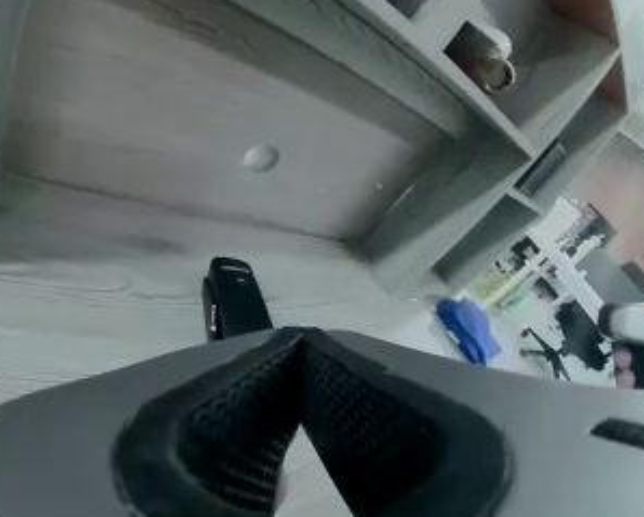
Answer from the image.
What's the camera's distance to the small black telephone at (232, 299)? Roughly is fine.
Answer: I'd say 32 cm.
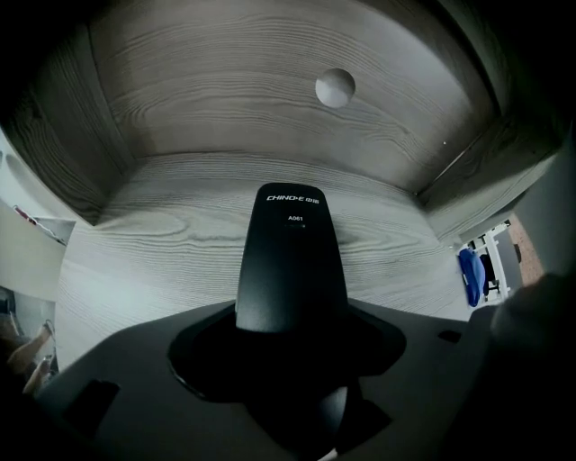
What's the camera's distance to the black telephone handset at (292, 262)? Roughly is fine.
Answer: I'd say 9 cm.
